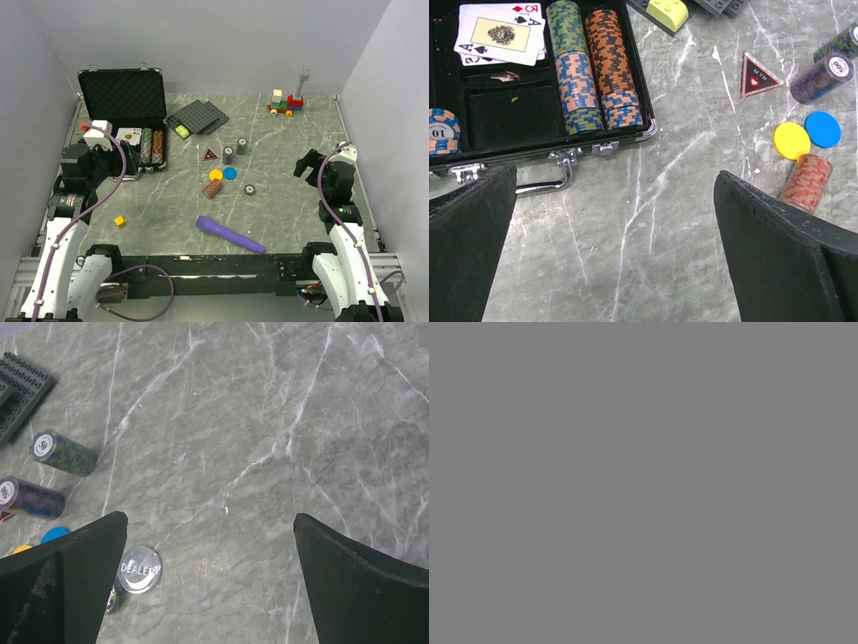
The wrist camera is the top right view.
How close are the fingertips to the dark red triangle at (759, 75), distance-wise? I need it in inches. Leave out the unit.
14.5
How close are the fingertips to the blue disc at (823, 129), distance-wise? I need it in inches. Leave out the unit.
15.6
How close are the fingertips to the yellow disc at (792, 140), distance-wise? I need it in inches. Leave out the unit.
13.9
